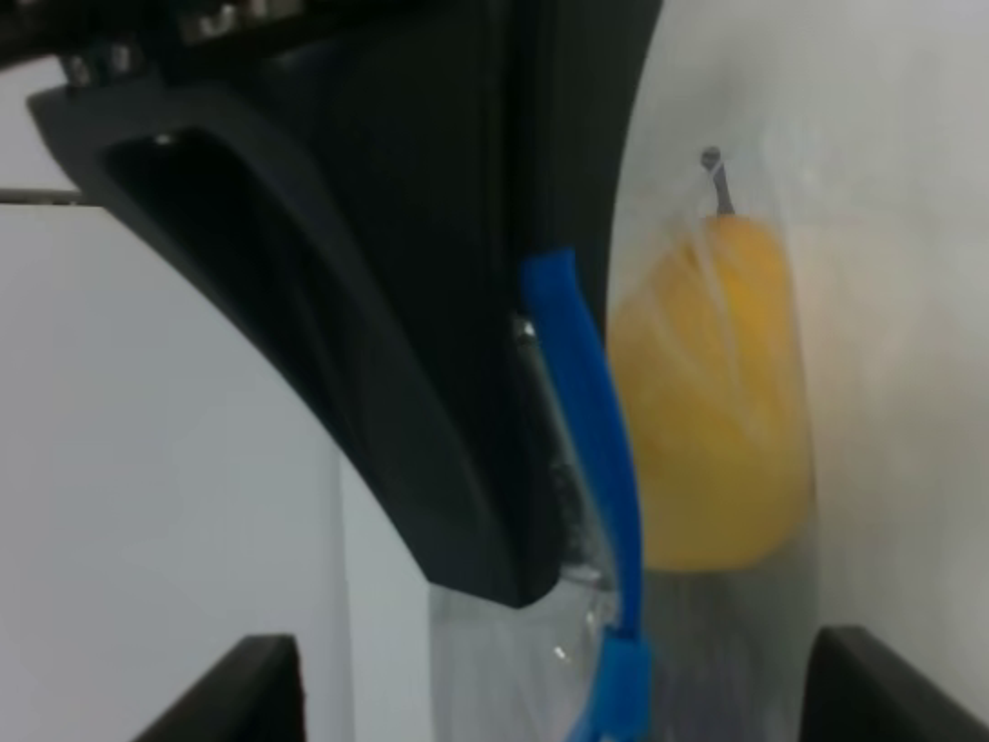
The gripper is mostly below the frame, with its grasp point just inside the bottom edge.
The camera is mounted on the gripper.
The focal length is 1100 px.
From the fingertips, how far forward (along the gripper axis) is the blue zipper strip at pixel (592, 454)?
0.6 cm
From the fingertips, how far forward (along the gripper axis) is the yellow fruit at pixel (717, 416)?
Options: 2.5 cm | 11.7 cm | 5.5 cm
11.7 cm
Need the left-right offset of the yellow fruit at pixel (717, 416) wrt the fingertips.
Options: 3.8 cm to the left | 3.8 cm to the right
3.8 cm to the right
